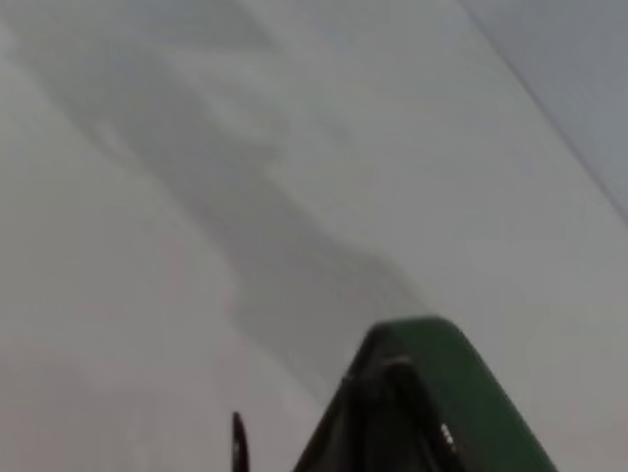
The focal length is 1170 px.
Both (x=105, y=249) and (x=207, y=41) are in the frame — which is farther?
(x=207, y=41)

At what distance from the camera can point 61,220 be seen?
0.326 metres

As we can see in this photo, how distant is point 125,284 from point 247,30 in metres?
0.208

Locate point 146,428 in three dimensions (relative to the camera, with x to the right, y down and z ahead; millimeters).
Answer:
(-40, 46, 285)

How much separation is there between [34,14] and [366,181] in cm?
14.4

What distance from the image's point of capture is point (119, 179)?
0.359 m

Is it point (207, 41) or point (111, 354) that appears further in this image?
point (207, 41)

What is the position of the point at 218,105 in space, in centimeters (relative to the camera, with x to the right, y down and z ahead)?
(-3.6, -4.9, 43.6)

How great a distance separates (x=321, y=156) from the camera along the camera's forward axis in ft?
1.495

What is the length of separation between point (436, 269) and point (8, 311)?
0.648 feet

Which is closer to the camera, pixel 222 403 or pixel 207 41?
pixel 222 403

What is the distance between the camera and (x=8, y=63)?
1.217 feet

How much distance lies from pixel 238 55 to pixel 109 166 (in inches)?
5.20

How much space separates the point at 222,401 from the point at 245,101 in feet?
0.559

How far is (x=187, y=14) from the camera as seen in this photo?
0.478 m

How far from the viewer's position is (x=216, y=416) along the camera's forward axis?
0.304 metres

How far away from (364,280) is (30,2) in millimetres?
153

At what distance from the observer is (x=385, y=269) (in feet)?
1.371

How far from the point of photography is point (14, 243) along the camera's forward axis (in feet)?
1.003

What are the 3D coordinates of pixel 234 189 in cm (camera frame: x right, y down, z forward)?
(-2.7, -1.6, 39.6)

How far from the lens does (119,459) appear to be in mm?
272
